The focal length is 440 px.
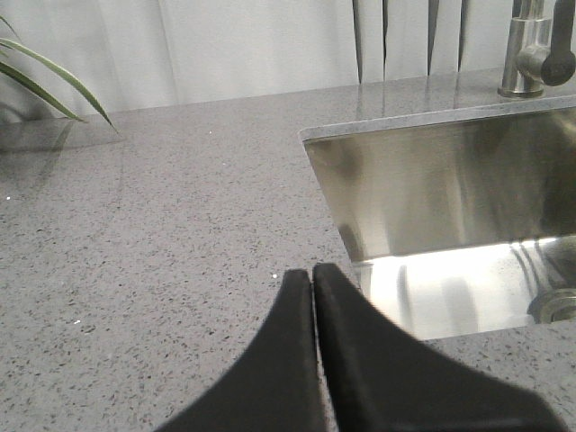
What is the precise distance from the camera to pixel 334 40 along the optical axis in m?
0.660

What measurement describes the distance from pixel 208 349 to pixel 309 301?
0.486 ft

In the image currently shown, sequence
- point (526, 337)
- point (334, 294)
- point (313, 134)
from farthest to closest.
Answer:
point (313, 134) > point (526, 337) > point (334, 294)

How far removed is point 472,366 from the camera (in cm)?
21.1

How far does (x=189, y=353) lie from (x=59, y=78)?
552 mm

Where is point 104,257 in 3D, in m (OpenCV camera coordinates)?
(-0.124, 0.043, 0.316)

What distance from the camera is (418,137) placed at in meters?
0.541

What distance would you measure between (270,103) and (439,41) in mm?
268

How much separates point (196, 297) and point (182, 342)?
0.036m

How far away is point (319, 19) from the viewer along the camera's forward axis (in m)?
0.647

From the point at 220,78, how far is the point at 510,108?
0.399m

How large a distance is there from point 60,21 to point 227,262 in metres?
0.505

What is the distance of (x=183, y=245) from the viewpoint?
0.321m

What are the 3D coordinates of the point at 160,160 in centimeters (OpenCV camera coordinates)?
(-13.0, -4.0, 48.6)

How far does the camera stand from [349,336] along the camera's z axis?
0.079 m

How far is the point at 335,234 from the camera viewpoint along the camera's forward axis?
0.316 metres

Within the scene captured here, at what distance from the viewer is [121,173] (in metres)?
0.461

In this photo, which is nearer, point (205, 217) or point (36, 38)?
point (205, 217)

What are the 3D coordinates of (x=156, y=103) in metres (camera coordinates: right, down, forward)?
(-0.190, -0.144, 0.682)

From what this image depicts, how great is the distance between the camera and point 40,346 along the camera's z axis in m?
0.244

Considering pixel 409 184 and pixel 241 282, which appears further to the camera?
pixel 409 184

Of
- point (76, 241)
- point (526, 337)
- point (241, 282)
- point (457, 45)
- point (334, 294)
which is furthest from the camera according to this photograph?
point (457, 45)

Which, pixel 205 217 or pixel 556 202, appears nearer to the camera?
pixel 205 217
